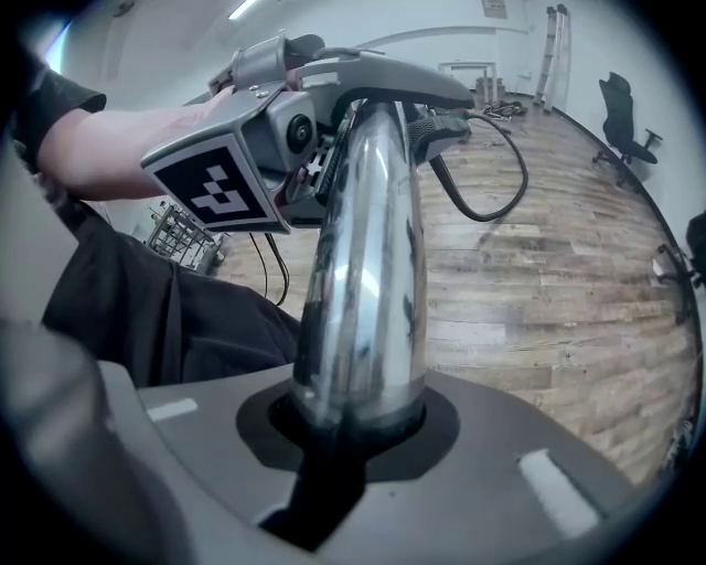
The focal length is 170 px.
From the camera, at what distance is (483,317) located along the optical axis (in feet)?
2.146

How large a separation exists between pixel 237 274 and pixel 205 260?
893 millimetres

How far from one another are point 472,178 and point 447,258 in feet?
2.564

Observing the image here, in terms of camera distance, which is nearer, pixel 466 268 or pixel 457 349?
pixel 457 349

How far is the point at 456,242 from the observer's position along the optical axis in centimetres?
86.7

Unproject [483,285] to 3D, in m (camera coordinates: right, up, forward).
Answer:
(0.650, -0.040, 0.710)

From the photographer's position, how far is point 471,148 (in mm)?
1153

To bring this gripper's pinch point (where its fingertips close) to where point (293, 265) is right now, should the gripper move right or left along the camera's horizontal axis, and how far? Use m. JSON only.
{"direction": "left", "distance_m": 0.479}

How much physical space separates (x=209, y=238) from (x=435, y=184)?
297.8cm

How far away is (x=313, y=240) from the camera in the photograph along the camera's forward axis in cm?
135.7

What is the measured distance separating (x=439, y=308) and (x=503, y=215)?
748 millimetres

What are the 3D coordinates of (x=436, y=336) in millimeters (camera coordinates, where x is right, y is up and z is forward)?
(389, -276, 713)

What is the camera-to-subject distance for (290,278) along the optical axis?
1.267 meters

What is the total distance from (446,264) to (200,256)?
10.276 feet

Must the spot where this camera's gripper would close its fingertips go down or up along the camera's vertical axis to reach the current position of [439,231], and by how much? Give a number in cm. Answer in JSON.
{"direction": "up", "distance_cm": 33.6}

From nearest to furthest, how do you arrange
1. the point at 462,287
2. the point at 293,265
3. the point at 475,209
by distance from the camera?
the point at 462,287, the point at 475,209, the point at 293,265

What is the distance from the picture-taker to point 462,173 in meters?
1.060

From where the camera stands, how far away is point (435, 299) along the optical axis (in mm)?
788

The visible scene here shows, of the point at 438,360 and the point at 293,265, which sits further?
the point at 293,265

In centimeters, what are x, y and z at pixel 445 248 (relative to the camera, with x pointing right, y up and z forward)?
(52.3, 16.3, 87.7)

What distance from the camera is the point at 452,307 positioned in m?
0.736

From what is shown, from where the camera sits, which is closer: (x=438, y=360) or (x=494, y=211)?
(x=438, y=360)

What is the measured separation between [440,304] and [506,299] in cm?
33.5

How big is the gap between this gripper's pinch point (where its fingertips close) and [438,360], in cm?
75.1

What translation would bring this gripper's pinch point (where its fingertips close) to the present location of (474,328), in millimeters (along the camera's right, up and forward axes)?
(566, -182, 546)

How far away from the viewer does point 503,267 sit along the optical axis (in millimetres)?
697

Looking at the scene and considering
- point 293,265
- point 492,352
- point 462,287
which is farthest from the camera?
point 293,265
